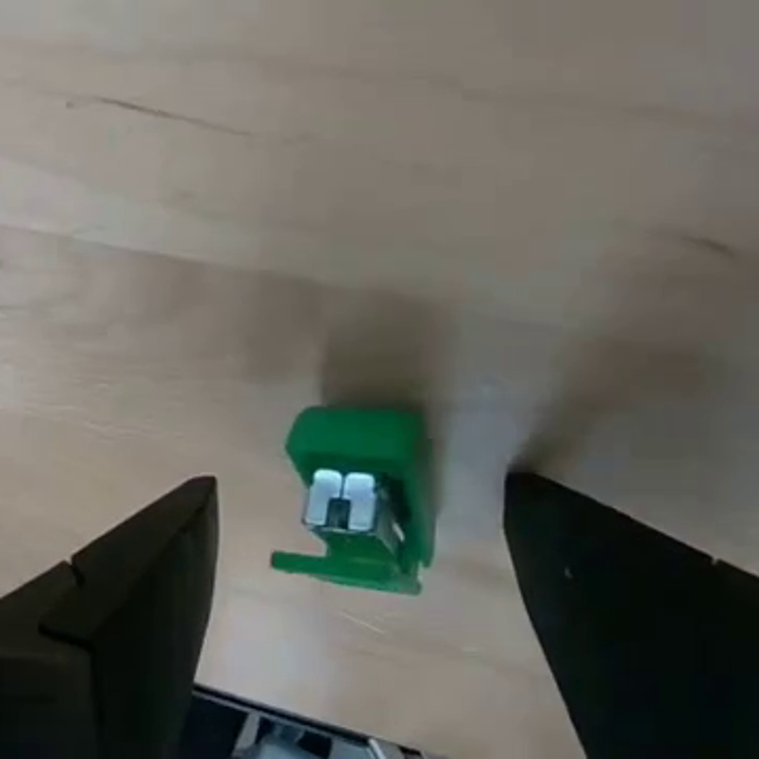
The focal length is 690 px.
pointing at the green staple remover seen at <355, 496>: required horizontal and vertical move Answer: left 0.1 inches, then up 0.2 inches
